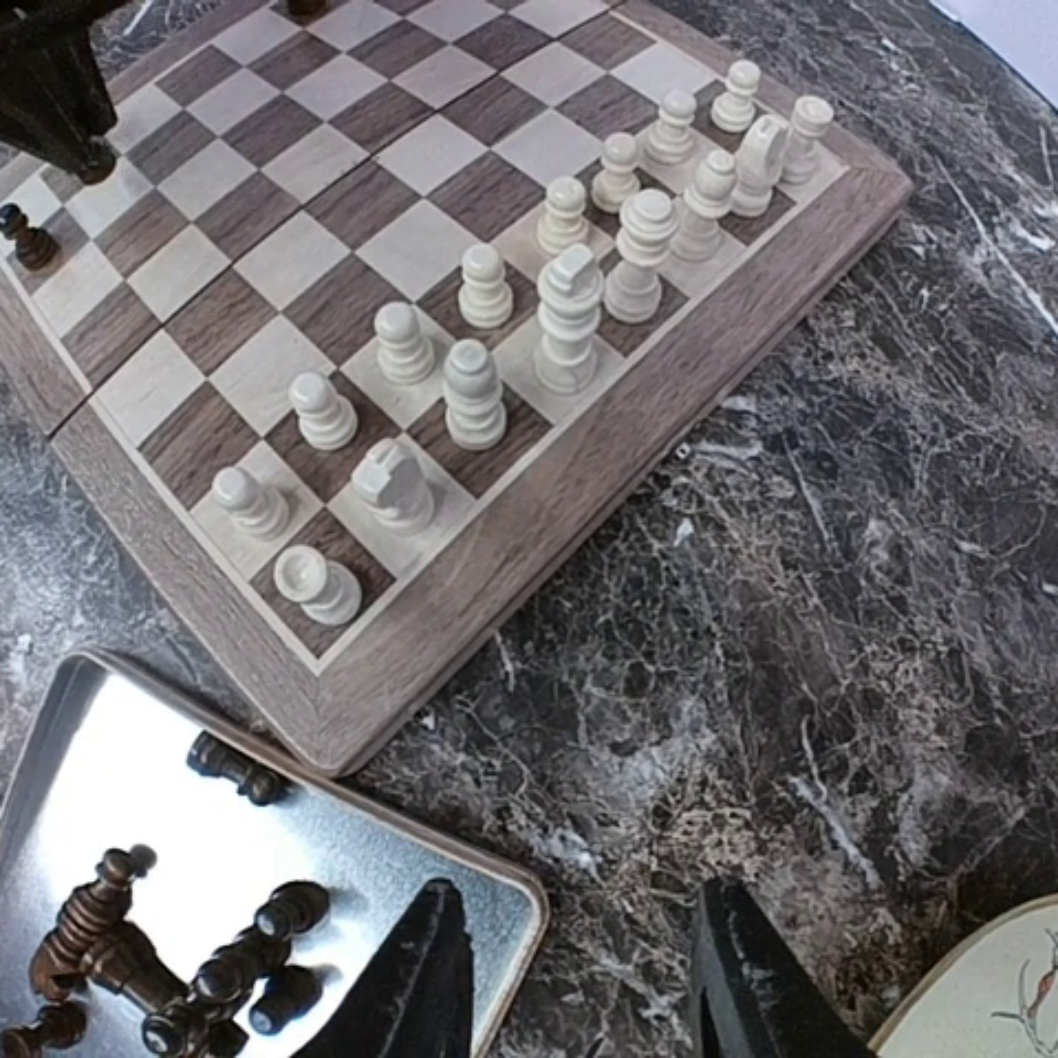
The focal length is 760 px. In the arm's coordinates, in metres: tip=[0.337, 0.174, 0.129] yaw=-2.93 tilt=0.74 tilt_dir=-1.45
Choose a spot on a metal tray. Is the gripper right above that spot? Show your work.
Metal tray: pixel (102, 781)
Where the gripper would land: (549, 826)
Offset right in the picture ≈ -0.143 m
Offset up in the picture ≈ 0.003 m
Picture right, in the arm's axes = (cos(yaw), sin(yaw)) = (cos(-2.93), sin(-2.93)) = (-0.978, -0.210)
Picture up, in the arm's axes = (-sin(yaw), cos(yaw)) = (0.210, -0.978)
Move = offset right * picture right + offset up * picture up = -0.143 * (-0.978, -0.210) + 0.003 * (0.210, -0.978) = (0.140, 0.027) m
Target = tip + move = (0.337, 0.174) + (0.140, 0.027) = (0.477, 0.201) m
Distance to move = sqrt(0.140^2 + 0.027^2) = 0.143 m
Lined up (within 0.02 m)? 0.143 >= 0.02, so no
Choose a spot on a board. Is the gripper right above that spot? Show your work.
Board: pixel (314, 170)
Where the gripper would land: (549, 826)
Offset right in the picture ≈ -0.086 m
Offset up in the picture ≈ 0.209 m
Picture right, in the arm's axes = (cos(yaw), sin(yaw)) = (cos(-2.93), sin(-2.93)) = (-0.978, -0.210)
Picture up, in the arm's axes = (-sin(yaw), cos(yaw)) = (0.210, -0.978)
Move = offset right * picture right + offset up * picture up = -0.086 * (-0.978, -0.210) + 0.209 * (0.210, -0.978) = (0.128, -0.186) m
Target = tip + move = (0.337, 0.174) + (0.128, -0.186) = (0.465, -0.012) m
Distance to move = sqrt(0.128^2 + (-0.186)^2) = 0.226 m
Lined up (within 0.02 m)? 0.226 >= 0.02, so no
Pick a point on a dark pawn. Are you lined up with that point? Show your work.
Dark pawn: pixel (38, 247)
Where the gripper would land: (549, 826)
Offset right in the picture ≈ -0.191 m
Offset up in the picture ≈ 0.182 m
Picture right, in the arm's axes = (cos(yaw), sin(yaw)) = (cos(-2.93), sin(-2.93)) = (-0.978, -0.210)
Picture up, in the arm's axes = (-sin(yaw), cos(yaw)) = (0.210, -0.978)
Move = offset right * picture right + offset up * picture up = -0.191 * (-0.978, -0.210) + 0.182 * (0.210, -0.978) = (0.225, -0.138) m
Target = tip + move = (0.337, 0.174) + (0.225, -0.138) = (0.562, 0.036) m
Distance to move = sqrt(0.225^2 + (-0.138)^2) = 0.264 m
Lined up (within 0.02 m)? 0.264 >= 0.02, so no
